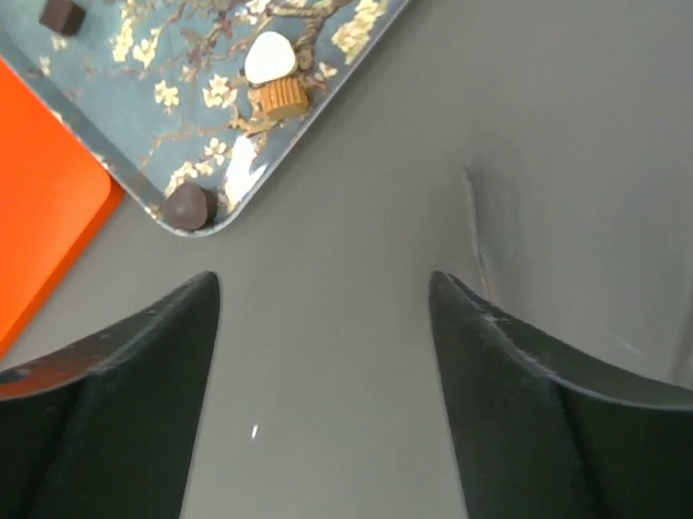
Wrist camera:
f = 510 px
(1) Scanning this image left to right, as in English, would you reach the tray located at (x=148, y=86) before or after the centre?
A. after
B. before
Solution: B
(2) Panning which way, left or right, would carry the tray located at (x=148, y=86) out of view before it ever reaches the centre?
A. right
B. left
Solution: A
